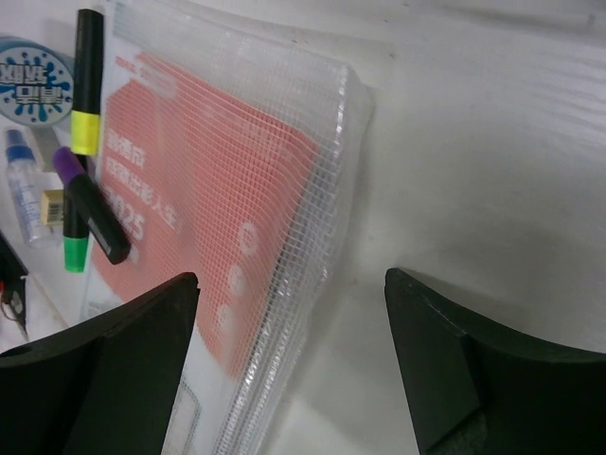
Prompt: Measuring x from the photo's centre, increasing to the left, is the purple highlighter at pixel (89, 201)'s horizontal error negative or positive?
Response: positive

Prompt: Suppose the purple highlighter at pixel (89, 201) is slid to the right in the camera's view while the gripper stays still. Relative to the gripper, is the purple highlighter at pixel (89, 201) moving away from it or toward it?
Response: toward it

